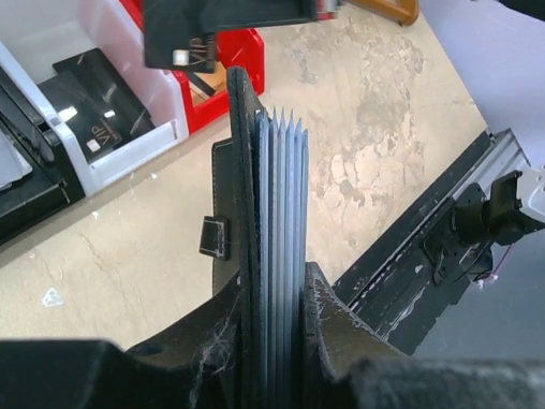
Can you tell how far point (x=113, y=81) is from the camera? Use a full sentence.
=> The camera depth at point (x=113, y=81) is 45.1 cm.
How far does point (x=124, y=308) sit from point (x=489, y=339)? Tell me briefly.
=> Straight-line distance, point (x=489, y=339) to point (x=124, y=308): 55.3 cm.
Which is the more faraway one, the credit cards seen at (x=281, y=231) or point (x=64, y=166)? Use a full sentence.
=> In terms of distance to the camera, between the credit cards seen at (x=281, y=231) and point (x=64, y=166) the larger belongs to point (x=64, y=166).
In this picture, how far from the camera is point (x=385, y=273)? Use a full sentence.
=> In this image, the depth of point (x=385, y=273) is roughly 58.1 cm.
